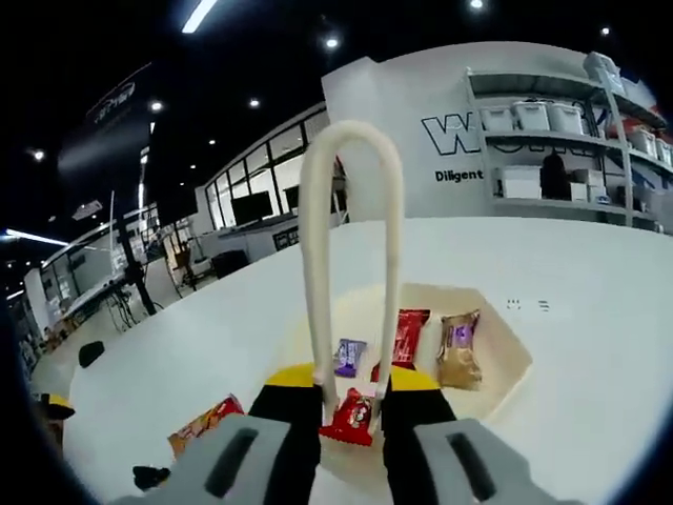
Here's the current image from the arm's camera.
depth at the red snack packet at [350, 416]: 10cm.
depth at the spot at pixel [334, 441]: 11cm.
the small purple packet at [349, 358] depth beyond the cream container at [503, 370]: 6cm.
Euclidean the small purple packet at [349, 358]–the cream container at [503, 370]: 13cm.
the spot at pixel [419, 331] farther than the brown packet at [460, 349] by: 4cm.
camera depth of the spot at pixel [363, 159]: 226cm.
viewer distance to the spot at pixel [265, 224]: 212cm.
